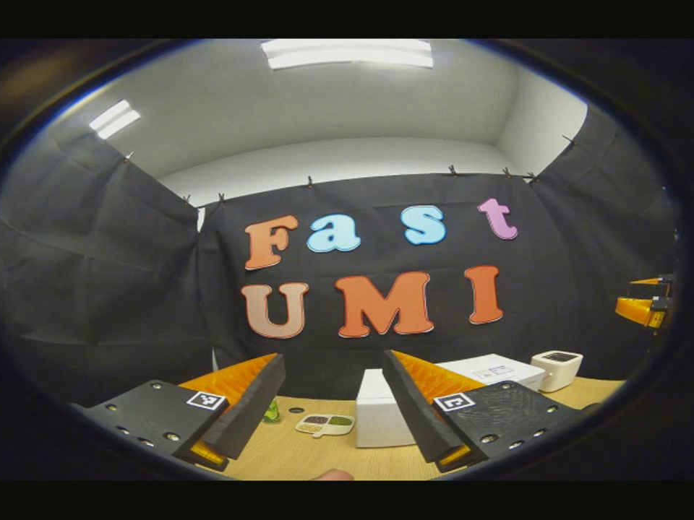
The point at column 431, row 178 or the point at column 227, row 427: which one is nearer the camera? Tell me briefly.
The point at column 227, row 427 is the nearer one.
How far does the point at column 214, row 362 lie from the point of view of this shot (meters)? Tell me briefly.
The point at column 214, row 362 sits about 0.91 meters away.
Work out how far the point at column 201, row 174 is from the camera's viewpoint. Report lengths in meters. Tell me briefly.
Its depth is about 1.43 meters.
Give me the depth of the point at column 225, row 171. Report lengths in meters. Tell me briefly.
The camera is 1.43 meters from the point at column 225, row 171.
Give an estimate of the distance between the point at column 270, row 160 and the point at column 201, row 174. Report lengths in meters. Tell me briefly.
It comes to 0.59 meters.
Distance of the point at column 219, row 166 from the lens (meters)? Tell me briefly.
1.44 meters or so.
